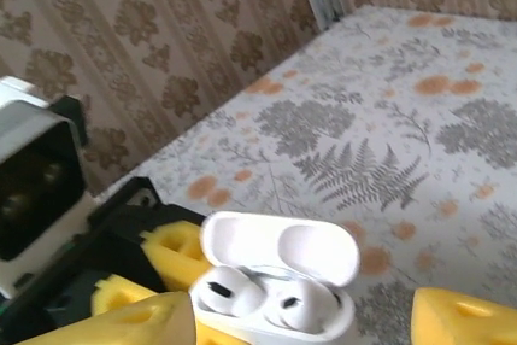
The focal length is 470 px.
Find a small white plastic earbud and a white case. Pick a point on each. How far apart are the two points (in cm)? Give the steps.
Small white plastic earbud: pixel (228, 292), depth ~ 15.5 cm
White case: pixel (250, 241), depth ~ 16.8 cm
Gap in the image plane ~ 1.5 cm
Depth gap = 16.8 - 15.5 = 1.3 cm
Total distance = sqrt(gap in the image plane**2 + depth gap**2) = sqrt(1.5**2 + 1.3**2) = 2.0 cm
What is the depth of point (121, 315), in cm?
8.0
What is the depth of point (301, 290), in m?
0.147
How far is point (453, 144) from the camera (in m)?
0.476
